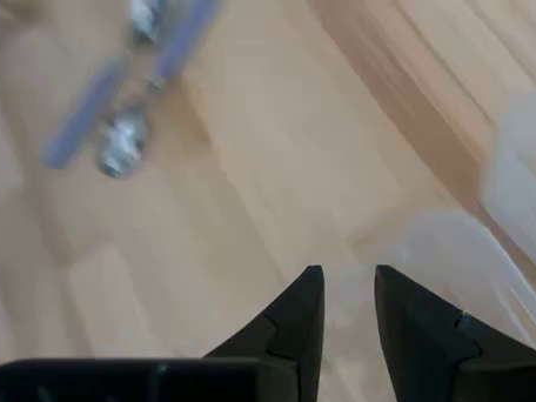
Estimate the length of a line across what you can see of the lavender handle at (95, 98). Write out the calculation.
Actual size: about 9.8 cm
Edge pixels: (48, 167), (122, 61)
Size in pixels = sqrt((122 - 48)^2 + (167 - 61)^2) = 129 px
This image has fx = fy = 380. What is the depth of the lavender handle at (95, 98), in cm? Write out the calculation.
Distance from the camera = focal length * actual size / size in pixels = 380 * 9.8 / 129 = 28.9 cm
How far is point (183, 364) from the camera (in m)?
0.04
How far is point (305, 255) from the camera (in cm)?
24.0
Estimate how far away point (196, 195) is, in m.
0.26
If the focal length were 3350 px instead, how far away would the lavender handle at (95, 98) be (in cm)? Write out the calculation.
Distance from the camera = focal length * actual size / size in pixels = 3350 * 9.8 / 129 = 254.5 cm
